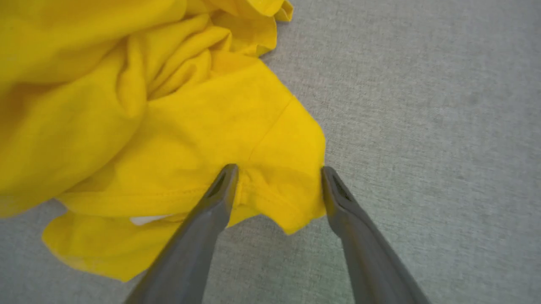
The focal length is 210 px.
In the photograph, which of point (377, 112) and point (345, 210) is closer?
point (345, 210)

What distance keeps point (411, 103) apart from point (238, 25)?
0.371 ft

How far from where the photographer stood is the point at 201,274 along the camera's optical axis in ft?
0.213

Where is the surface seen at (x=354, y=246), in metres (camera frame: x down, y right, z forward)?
(0.031, 0.027, 0.067)

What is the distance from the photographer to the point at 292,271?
4.02 inches

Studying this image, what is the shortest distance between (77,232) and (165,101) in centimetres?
7.9

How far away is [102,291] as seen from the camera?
0.106m

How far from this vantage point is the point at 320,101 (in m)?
0.123

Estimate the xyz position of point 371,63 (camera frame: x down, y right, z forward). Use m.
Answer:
(-0.054, 0.062, 0.128)

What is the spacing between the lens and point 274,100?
0.361 ft

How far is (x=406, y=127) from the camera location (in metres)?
0.116

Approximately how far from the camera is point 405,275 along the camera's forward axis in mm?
55

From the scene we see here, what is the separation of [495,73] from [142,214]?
0.217 meters

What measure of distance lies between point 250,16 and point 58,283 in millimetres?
185

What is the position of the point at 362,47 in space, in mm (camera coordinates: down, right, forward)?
(-65, 59, 132)

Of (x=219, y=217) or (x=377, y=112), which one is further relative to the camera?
(x=377, y=112)

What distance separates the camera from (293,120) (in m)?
0.108

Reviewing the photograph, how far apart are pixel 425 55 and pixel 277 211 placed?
0.436ft

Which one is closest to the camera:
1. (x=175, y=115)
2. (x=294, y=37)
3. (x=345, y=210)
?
(x=345, y=210)

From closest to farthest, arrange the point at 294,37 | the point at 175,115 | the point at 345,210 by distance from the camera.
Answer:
the point at 345,210 < the point at 175,115 < the point at 294,37

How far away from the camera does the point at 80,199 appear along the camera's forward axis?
9.6 cm

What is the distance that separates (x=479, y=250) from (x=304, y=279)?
8.8 cm
